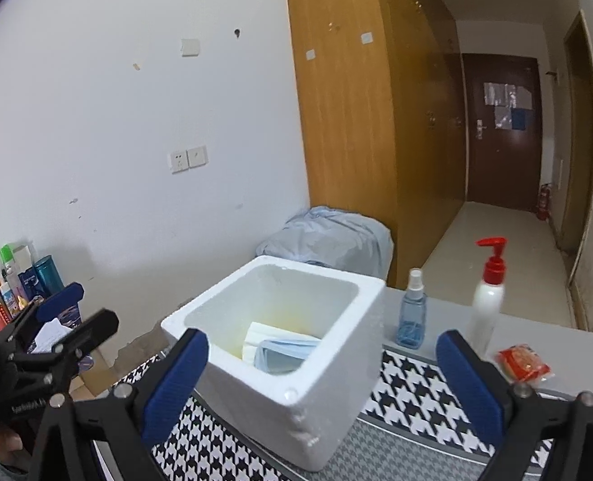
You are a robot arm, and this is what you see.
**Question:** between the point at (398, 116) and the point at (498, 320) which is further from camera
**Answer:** point at (398, 116)

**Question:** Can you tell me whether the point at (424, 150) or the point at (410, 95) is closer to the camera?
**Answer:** point at (410, 95)

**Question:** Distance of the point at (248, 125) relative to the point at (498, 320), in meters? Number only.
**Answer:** 1.32

